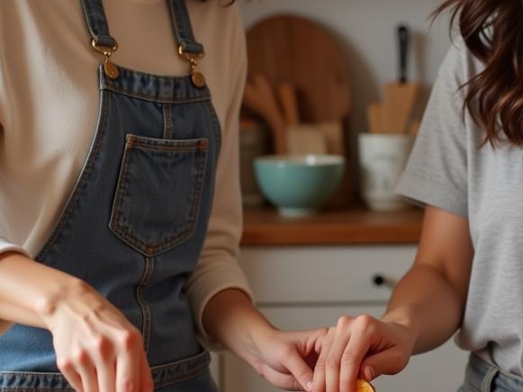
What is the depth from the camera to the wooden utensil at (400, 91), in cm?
348.0
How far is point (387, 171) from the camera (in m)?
3.33
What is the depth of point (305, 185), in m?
3.19
